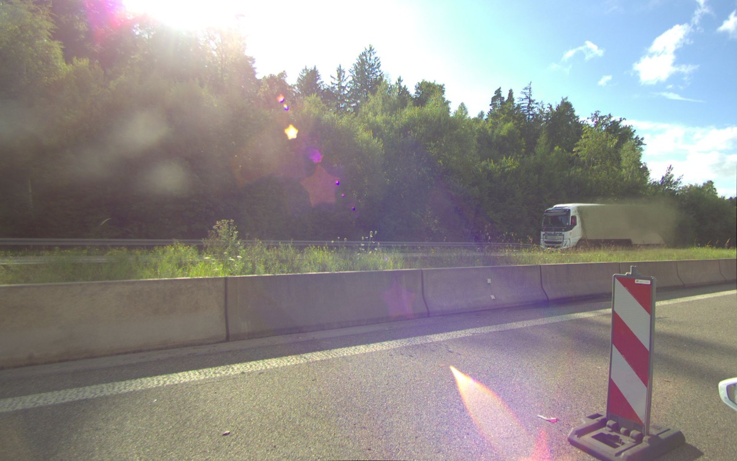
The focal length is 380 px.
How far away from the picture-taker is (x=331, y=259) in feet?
22.6

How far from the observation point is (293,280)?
586 centimetres

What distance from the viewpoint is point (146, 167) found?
23.0 m

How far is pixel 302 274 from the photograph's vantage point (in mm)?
5962

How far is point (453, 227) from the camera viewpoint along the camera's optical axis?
3718cm

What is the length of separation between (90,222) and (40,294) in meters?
21.5

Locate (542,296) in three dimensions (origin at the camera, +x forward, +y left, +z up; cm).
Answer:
(869, -393, -140)

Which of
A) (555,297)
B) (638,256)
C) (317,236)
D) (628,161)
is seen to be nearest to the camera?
(555,297)

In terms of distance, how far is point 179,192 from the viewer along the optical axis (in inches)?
907

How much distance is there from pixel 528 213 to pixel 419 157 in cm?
1755

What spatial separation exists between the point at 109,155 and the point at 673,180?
8110cm

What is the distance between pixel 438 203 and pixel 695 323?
2834cm

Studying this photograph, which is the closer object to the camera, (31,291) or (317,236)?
(31,291)

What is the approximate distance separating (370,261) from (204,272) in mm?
2845

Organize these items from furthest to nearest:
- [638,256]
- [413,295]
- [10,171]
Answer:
[10,171]
[638,256]
[413,295]

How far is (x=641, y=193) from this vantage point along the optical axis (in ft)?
168

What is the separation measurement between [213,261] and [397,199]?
30488 millimetres

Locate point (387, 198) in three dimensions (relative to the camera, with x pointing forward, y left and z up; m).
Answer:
(34.25, -1.51, 3.00)

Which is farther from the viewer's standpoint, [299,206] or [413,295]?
[299,206]

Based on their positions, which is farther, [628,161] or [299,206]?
[628,161]

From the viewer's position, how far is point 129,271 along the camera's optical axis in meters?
5.10

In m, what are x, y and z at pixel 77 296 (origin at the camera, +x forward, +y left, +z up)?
(4.50, 3.50, -0.72)

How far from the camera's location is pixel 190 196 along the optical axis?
23.4 meters
